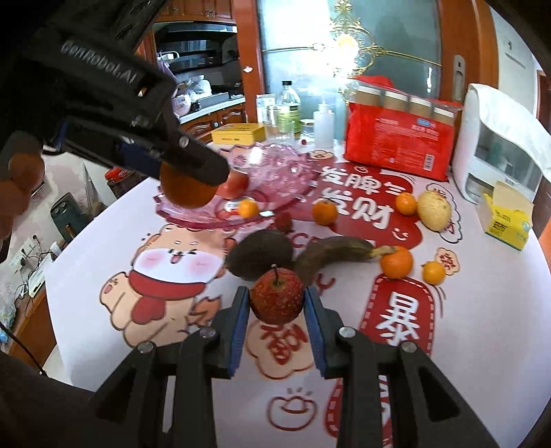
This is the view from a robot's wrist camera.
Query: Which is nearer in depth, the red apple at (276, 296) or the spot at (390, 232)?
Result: red apple at (276, 296)
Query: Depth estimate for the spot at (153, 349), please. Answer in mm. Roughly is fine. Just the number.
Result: 61
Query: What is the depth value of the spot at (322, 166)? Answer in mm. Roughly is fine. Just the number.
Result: 472
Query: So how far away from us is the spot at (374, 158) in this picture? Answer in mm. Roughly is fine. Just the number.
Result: 442
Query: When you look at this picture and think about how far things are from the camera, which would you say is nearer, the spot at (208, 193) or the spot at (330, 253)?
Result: spot at (208, 193)
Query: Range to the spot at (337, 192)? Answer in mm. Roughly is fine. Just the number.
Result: 388
